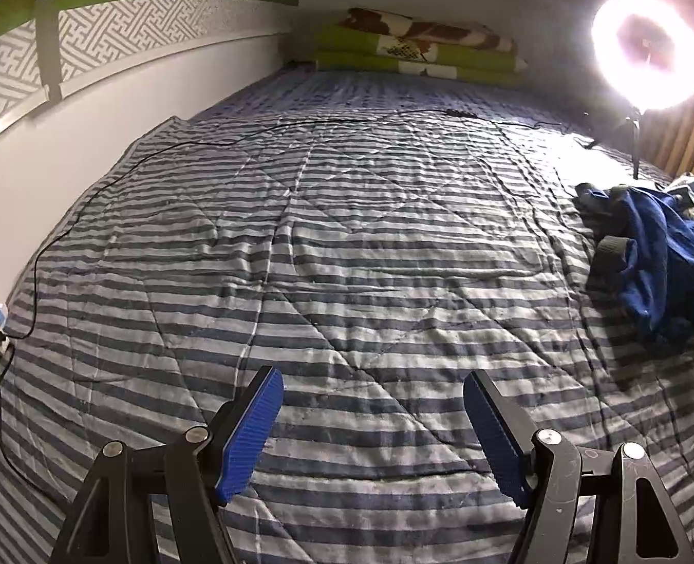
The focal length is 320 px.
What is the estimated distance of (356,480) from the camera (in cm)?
15.2

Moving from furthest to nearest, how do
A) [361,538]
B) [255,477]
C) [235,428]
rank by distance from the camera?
[255,477] > [361,538] > [235,428]

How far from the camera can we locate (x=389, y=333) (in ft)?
0.725

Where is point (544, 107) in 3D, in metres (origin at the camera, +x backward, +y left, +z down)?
(-0.805, -0.662, -0.605)

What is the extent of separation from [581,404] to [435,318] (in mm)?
131

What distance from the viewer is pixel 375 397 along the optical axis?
188 mm

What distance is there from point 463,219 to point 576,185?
24.3cm

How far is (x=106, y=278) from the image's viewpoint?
0.892ft

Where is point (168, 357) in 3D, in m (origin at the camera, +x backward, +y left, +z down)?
(-0.209, 0.137, 0.057)

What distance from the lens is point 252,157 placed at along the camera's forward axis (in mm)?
439

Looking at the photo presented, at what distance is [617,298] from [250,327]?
332 mm

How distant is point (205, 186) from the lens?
0.386 m

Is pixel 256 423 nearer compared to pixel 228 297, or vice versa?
pixel 256 423

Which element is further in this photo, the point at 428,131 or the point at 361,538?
the point at 428,131

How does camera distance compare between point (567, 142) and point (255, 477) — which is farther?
point (567, 142)

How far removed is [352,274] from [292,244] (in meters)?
0.068

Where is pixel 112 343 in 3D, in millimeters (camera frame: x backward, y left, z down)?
(-216, 205, 52)

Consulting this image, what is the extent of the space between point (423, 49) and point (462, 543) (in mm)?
1390

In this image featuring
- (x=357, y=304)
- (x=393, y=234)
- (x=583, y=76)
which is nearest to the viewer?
(x=357, y=304)

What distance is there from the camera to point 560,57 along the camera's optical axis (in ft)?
2.839

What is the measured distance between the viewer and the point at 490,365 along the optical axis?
0.648ft

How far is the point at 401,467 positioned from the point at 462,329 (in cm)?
11.0

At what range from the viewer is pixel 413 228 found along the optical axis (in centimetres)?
30.0
